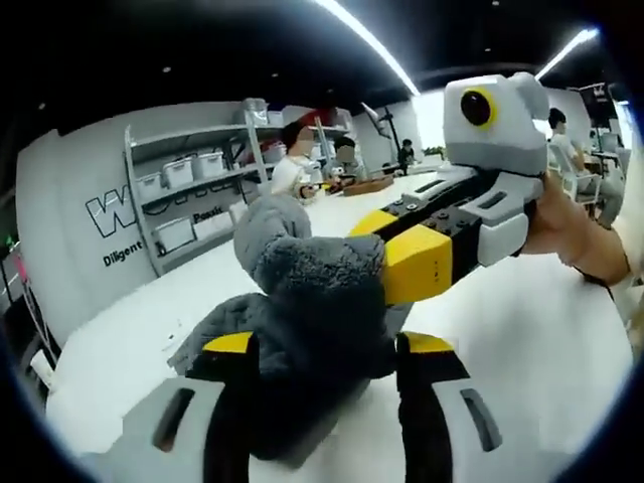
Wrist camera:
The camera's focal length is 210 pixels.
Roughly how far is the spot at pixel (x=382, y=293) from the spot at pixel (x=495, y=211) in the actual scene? About 66mm
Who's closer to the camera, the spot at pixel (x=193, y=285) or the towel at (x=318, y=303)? The towel at (x=318, y=303)
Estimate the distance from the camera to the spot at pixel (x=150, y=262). About 1773mm
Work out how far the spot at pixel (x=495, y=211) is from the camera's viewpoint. About 75mm
